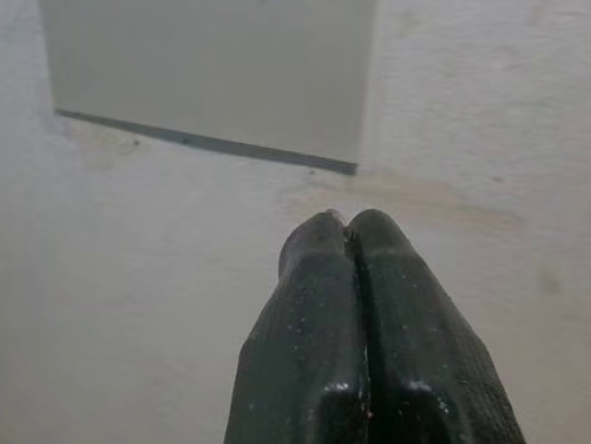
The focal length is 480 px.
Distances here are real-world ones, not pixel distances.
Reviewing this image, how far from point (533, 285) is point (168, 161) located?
0.300m

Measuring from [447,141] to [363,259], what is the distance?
0.259 metres

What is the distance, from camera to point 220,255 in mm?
428

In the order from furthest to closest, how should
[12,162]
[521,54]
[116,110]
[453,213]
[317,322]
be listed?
1. [12,162]
2. [116,110]
3. [453,213]
4. [521,54]
5. [317,322]

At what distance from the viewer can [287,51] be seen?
1.074 ft

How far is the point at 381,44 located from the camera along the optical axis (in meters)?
0.304

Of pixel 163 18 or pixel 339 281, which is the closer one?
pixel 339 281

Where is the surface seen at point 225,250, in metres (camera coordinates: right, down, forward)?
(-0.061, 0.025, 0.424)

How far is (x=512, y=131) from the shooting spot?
29.8 cm

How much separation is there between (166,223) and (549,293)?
0.315 meters

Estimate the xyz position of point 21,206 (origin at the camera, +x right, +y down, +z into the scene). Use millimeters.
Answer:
(-285, -17, 504)

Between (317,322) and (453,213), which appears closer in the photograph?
(317,322)

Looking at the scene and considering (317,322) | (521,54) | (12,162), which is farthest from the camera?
(12,162)

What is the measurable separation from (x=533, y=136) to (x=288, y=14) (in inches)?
6.96

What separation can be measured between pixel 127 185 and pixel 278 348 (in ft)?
1.335

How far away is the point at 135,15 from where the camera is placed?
362 mm

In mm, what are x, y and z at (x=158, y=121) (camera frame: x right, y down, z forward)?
(-112, -83, 394)

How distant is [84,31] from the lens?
38.6 cm

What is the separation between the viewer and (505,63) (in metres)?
0.284

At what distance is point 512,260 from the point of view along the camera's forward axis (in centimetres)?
33.1

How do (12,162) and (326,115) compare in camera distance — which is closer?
(326,115)

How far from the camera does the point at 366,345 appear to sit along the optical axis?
0.216 ft

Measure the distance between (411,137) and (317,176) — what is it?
2.97 inches
